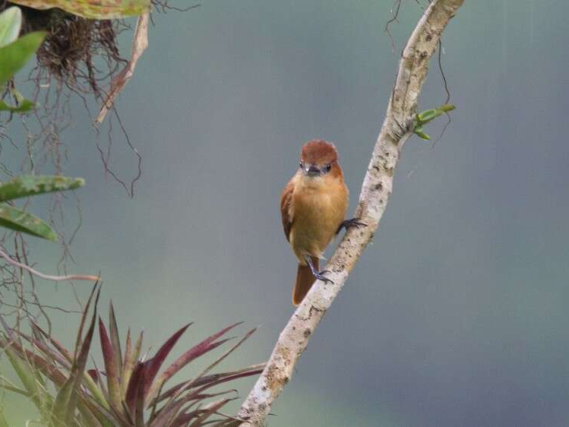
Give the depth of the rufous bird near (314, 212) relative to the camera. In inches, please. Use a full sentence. The rufous bird near (314, 212) has a depth from the camera of 56.6 inches.
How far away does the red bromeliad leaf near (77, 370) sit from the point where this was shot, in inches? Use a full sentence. In camera coordinates, the red bromeliad leaf near (77, 370) has a depth of 45.3 inches.
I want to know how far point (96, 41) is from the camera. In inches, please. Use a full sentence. Looking through the camera, point (96, 41) is about 46.6 inches away.
